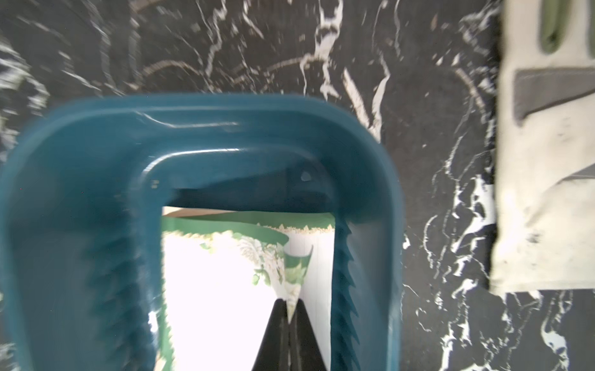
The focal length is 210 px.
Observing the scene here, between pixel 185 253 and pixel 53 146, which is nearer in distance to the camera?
pixel 53 146

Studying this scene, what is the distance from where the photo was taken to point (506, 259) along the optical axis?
0.174 m

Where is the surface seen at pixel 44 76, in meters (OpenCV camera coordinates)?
(-0.157, -0.063, 0.128)

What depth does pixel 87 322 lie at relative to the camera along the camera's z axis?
0.365ft

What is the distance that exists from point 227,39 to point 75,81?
0.321 ft

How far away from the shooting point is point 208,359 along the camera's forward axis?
14.2cm

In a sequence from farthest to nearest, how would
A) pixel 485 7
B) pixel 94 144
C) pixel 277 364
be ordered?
pixel 485 7 → pixel 94 144 → pixel 277 364

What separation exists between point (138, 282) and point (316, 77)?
0.582 ft

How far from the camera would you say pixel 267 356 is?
63 millimetres

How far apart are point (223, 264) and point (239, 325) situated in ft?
0.136

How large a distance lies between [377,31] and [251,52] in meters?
0.086

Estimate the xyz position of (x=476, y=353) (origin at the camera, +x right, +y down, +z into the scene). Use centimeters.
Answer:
(15.5, 13.5, 18.9)

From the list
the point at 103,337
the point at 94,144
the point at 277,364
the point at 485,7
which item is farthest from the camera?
the point at 485,7

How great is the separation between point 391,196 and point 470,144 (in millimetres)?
121

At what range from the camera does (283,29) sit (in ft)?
0.463

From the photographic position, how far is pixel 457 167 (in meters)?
0.167

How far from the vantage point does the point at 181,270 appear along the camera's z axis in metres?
0.132

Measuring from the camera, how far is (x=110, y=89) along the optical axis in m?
0.133

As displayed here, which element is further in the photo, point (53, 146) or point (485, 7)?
point (485, 7)

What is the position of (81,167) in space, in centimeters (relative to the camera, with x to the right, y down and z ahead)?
(-10.1, -0.8, 9.7)

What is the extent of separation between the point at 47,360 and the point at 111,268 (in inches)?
1.67

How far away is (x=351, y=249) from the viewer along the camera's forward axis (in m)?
0.139
